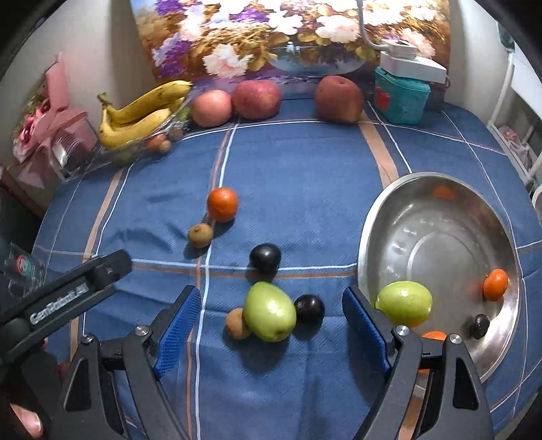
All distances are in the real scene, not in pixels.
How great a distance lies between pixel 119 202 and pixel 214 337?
0.262 metres

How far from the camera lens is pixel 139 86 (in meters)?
0.290

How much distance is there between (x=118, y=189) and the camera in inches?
11.31

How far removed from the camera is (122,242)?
0.232 m

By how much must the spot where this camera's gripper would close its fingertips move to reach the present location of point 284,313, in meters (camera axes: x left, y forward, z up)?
(-0.009, 0.011, -0.021)

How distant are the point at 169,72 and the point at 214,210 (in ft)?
1.041

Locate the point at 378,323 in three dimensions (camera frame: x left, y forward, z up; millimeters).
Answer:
(-49, 78, -41)

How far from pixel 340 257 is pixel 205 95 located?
31.2 cm

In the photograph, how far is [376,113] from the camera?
28.1cm

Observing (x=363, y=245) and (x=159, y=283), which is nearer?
(x=363, y=245)

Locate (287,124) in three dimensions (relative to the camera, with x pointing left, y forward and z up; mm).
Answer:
(-27, 281, 162)

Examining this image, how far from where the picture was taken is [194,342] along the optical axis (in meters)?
0.166

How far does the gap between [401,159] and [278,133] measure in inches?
6.82

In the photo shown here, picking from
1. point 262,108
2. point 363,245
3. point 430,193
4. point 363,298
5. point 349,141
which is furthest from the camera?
point 262,108

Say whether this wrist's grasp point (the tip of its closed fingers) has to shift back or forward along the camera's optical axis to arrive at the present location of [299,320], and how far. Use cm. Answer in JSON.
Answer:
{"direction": "forward", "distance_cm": 2.7}

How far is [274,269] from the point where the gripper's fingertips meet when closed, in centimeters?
5.2

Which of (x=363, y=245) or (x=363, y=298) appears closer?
(x=363, y=298)

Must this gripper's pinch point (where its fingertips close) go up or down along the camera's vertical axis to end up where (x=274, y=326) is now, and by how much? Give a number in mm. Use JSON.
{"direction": "down", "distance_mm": 29}

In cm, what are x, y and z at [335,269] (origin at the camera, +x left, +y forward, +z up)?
(-5.9, 17.9, -3.4)

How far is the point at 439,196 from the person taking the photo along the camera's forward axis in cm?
18.0

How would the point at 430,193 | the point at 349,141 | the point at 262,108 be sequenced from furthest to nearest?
the point at 262,108
the point at 349,141
the point at 430,193

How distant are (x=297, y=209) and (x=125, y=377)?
0.279m

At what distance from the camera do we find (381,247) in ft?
0.576

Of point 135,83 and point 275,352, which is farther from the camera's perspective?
point 135,83

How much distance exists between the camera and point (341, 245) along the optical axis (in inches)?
7.41

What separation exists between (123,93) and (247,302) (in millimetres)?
499

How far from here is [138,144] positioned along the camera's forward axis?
0.903 feet
